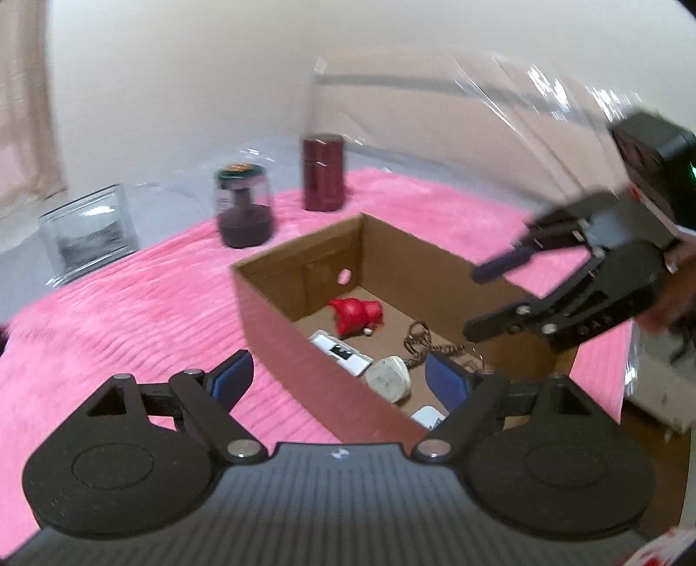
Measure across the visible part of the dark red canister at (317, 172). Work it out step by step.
Real size ≈ 10.4 cm
Endpoints: (302, 173), (344, 172)
Size in pixels = √((344 - 302)² + (173 - 172)²) = 42 px
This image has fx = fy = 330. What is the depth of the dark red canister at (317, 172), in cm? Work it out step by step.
Depth = focal length · real size / size in pixels = 330 · 10.4 / 42 = 81.7 cm
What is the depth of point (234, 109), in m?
1.268
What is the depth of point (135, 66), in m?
0.867
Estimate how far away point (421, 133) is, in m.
1.184
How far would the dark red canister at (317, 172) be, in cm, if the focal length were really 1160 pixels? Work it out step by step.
Depth = focal length · real size / size in pixels = 1160 · 10.4 / 42 = 287.2 cm
